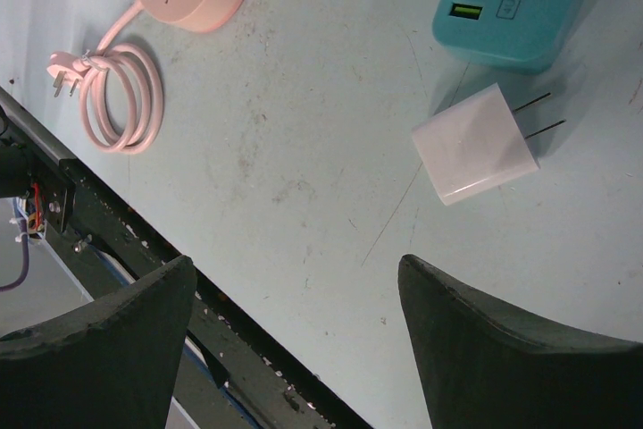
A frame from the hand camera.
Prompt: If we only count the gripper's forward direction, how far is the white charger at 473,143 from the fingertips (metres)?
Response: About 0.050 metres.

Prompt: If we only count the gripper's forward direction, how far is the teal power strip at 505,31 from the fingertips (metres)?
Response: About 0.073 metres.

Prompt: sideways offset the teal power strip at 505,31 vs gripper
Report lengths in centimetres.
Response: Right 8.4 centimetres.

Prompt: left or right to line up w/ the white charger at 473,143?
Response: Right.

